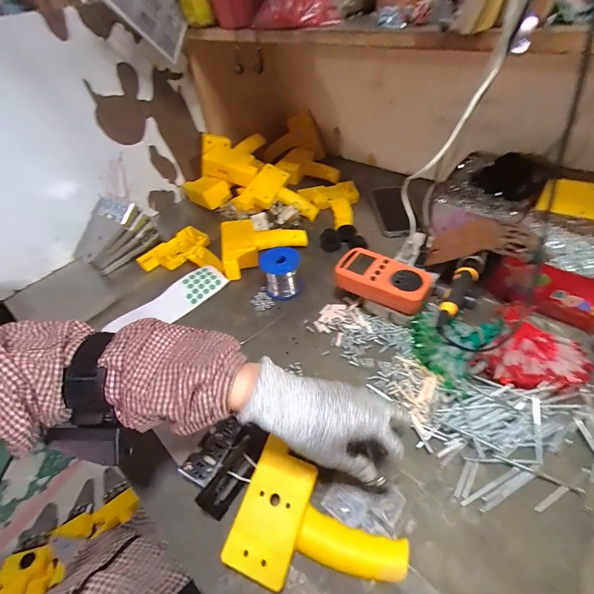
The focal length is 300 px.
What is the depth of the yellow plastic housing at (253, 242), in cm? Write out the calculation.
Edge pixels: (221, 245), (307, 245)
Real span ≈ 16.6 cm
Span in pixels = 307 - 221 = 86 px
Distance = focal length · real span / span in pixels = 300 · 16.6 / 86 = 57.9 cm
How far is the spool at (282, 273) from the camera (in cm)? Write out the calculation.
Edge pixels: (279, 247), (279, 300)
Real span ≈ 8.8 cm
Span in pixels = 300 - 247 = 53 px
Distance = focal length · real span / span in pixels = 300 · 8.8 / 53 = 49.8 cm
